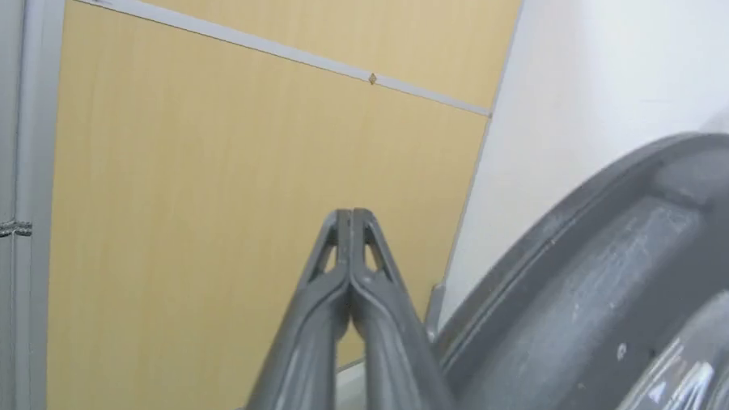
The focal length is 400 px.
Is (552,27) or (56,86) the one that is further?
(552,27)

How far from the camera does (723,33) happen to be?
738 mm

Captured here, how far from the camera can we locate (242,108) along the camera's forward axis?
1.945 ft

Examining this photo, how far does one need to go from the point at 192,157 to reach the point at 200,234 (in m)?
0.132

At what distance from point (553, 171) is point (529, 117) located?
0.153 m

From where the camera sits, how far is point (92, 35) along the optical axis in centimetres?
42.5

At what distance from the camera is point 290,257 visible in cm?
77.6

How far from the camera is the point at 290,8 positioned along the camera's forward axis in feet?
1.898

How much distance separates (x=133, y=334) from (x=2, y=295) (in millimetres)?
192

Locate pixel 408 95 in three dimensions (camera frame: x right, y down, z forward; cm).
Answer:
(9.3, -23.4, 83.9)

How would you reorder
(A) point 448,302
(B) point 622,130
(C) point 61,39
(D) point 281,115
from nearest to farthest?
(C) point 61,39, (D) point 281,115, (B) point 622,130, (A) point 448,302

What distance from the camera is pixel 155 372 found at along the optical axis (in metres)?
0.655

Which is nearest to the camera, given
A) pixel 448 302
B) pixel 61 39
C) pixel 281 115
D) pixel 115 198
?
pixel 61 39

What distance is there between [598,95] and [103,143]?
38.62 inches

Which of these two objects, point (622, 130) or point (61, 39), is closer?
point (61, 39)

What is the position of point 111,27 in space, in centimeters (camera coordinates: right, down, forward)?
(-29.1, -20.4, 43.5)

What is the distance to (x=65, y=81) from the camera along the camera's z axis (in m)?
0.426

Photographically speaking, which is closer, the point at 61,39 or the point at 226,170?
the point at 61,39

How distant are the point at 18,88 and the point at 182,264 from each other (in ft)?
1.068

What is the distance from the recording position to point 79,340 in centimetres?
54.9

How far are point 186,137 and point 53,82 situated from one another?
16.9cm

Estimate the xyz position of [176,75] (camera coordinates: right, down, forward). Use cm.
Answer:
(-24.7, -17.1, 50.9)

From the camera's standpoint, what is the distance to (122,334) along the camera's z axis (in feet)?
1.942
